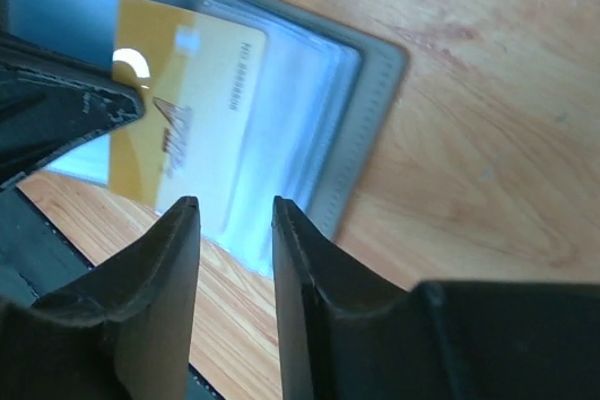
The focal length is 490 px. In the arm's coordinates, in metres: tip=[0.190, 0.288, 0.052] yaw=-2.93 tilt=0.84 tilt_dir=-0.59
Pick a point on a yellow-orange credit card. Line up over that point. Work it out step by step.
Yellow-orange credit card: at (188, 55)
Where the gripper would land: (277, 178)
Error right in the image ≈ -0.031 m
Error up in the image ≈ 0.043 m
Image right, in the arm's axes = (cos(yaw), sin(yaw)) = (cos(-2.93), sin(-2.93)) = (-0.978, -0.210)
Image up, in the arm's axes = (-sin(yaw), cos(yaw)) = (0.210, -0.978)
Move = error right × image right + error up × image up = -0.031 × (-0.978, -0.210) + 0.043 × (0.210, -0.978) = (0.039, -0.036) m
Target = tip + move = (0.190, 0.288) + (0.039, -0.036) = (0.229, 0.252) m
Length of the move = √(0.039² + (-0.036)²) = 0.053 m
Lined up to begin with (within 0.02 m)? 0.053 ≥ 0.02, so no
